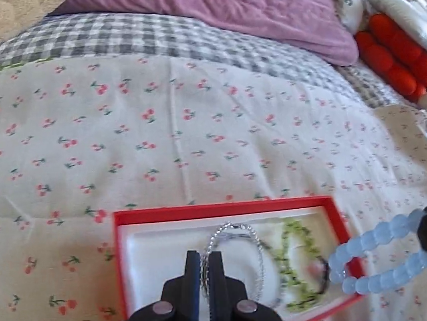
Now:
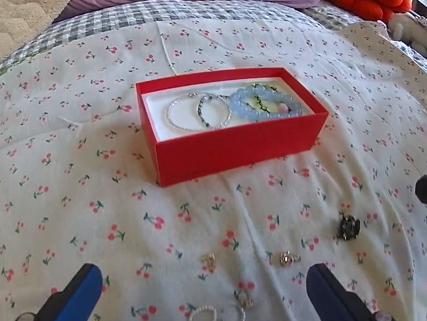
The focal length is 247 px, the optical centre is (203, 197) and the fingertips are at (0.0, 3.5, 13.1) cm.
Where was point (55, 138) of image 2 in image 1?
out of view
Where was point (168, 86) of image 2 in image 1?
[166, 217]
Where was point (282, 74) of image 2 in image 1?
[325, 203]
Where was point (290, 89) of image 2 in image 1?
[329, 227]
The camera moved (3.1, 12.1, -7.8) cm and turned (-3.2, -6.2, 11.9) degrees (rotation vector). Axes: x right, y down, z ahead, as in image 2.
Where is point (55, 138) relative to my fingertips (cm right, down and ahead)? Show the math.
Match in image 1: out of view, so can't triangulate
Depth by eye ≈ 24.6 cm
Right of the camera ≈ -17.3 cm
Down from the camera ≈ -7.0 cm
From the fingertips = (right, down, depth) − fingertips = (-17.3, -7.0, 24.6) − (0.0, 3.5, 13.1) = (-17.3, -10.5, 11.5) cm
Is that point where the fingertips would close? no
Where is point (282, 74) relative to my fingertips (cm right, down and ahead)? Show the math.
Match in image 1: (325, 203)
Lens distortion: too large to triangulate
Depth by eye ≈ 26.3 cm
Right of the camera ≈ 9.6 cm
Down from the camera ≈ -15.0 cm
From the fingertips = (right, down, depth) − fingertips = (9.6, -15.0, 26.3) − (0.0, 3.5, 13.1) = (9.6, -18.5, 13.2) cm
Is that point where the fingertips would close? no
